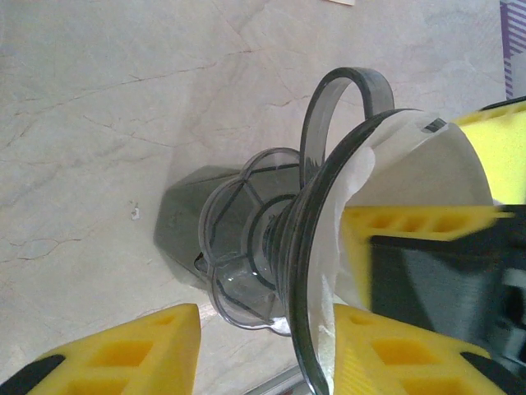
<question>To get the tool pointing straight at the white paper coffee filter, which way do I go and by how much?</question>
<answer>right 0.05 meters; up 0.03 meters</answer>
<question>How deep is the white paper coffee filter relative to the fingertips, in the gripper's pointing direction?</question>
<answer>0.04 meters</answer>
